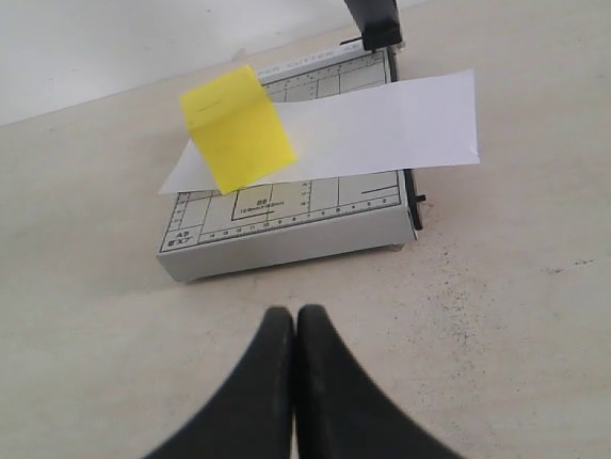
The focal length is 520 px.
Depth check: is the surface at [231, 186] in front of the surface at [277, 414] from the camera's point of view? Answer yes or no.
No

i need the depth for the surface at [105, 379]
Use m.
0.358

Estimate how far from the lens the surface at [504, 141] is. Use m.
0.388

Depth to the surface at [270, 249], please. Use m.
0.357

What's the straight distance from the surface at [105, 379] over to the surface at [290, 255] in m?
0.149

